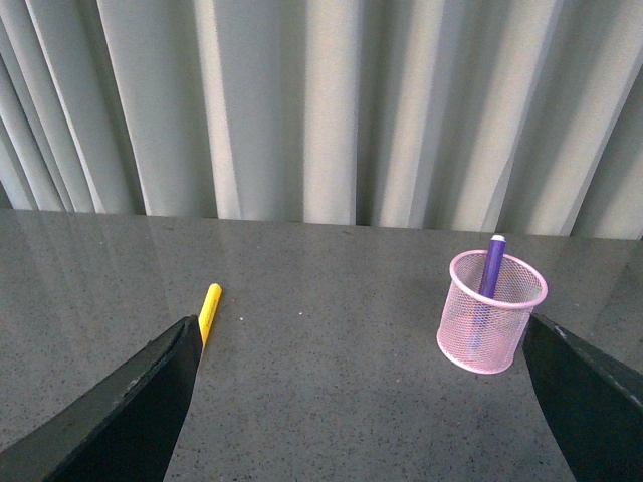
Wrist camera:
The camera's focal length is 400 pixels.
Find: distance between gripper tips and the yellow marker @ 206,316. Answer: 37.7 cm
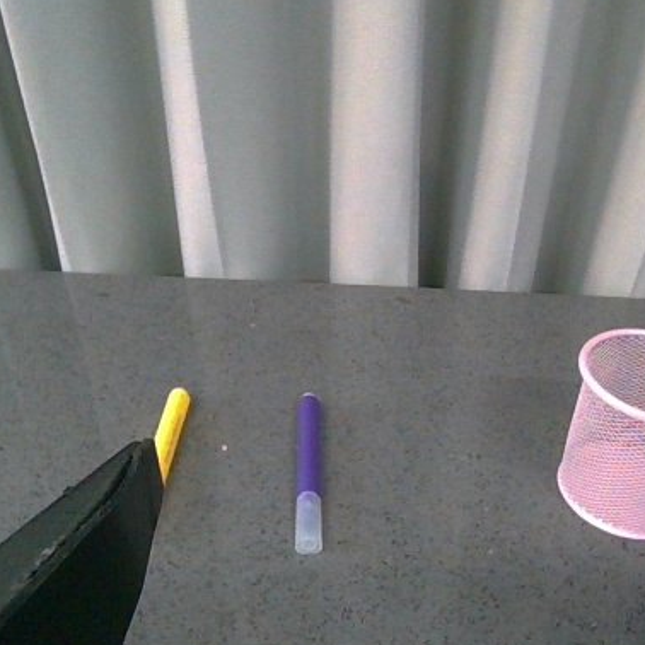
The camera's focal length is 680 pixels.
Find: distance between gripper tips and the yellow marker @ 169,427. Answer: 39.0 cm
